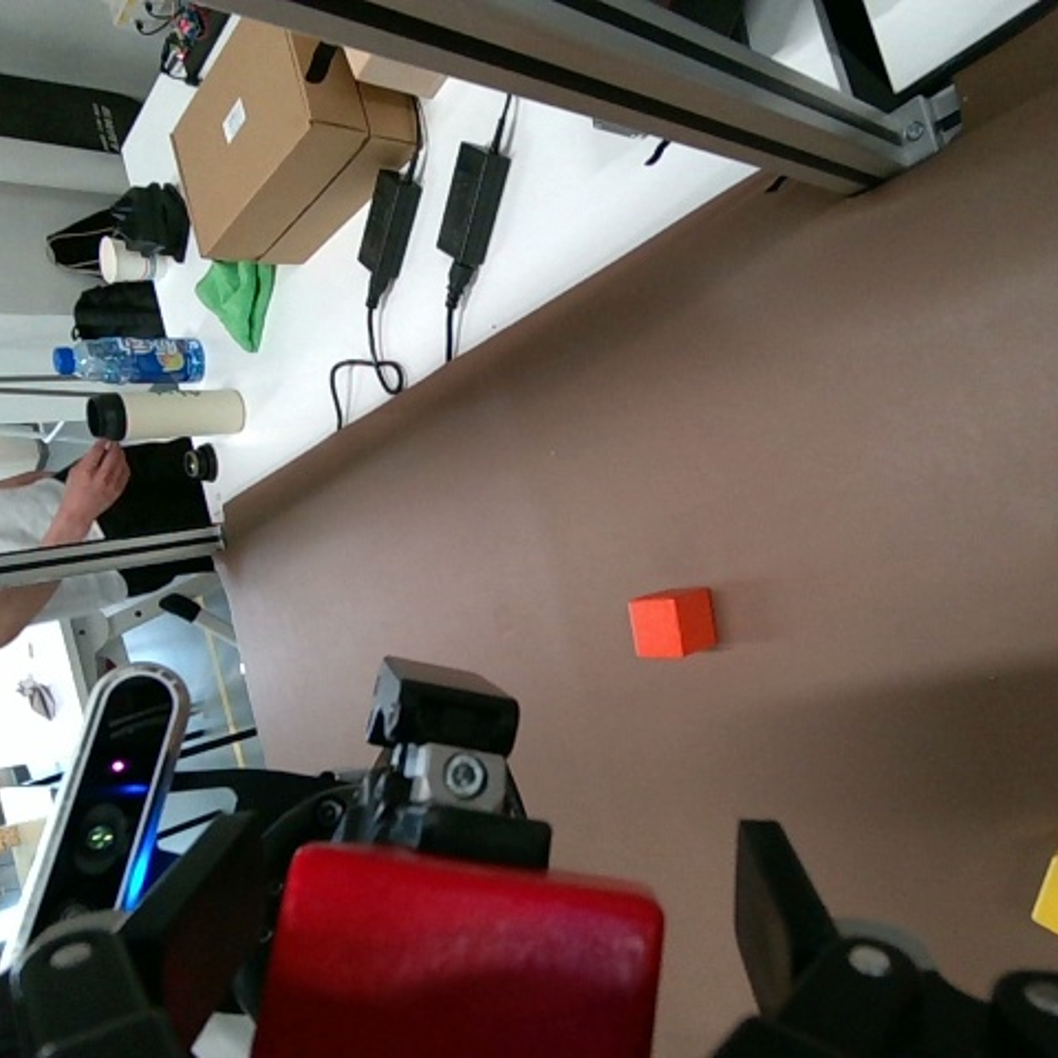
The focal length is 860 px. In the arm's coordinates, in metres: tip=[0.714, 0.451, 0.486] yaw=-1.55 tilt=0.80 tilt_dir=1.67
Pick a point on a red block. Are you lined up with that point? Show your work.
Red block: at (459, 970)
Where the gripper would land if lowered vertically: (507, 843)
Offset right in the image ~ 0.014 m (as if seen from straight overhead; perspective puts the point's pixel left of the landing spot)
Offset up in the image ~ -0.007 m
Image right, in the arm's axes = (cos(yaw), sin(yaw)) = (cos(-1.55), sin(-1.55)) = (0.021, -1.000)
Image up, in the arm's axes = (-sin(yaw), cos(yaw)) = (1.000, 0.021)
Move = offset right * image right + offset up * image up = 0.014 * (0.021, -1.000) + (-0.007) * (1.000, 0.021) = (-0.007, -0.014) m
Goal = tip + move = (0.714, 0.451) + (-0.007, -0.014) = (0.707, 0.437) m
Length of the move = sqrt((-0.007)**2 + (-0.014)**2) = 0.016 m
Lined up (within 0.02 m)? 0.016 < 0.02, so yes
